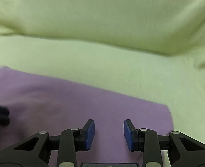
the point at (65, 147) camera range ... 0.072 meters
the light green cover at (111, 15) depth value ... 0.443 meters
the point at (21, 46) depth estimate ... 0.566 meters
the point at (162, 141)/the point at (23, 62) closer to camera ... The point at (162, 141)
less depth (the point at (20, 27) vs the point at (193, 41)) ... The point at (193, 41)
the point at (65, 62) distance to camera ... 0.445 meters
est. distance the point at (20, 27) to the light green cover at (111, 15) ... 0.417 meters
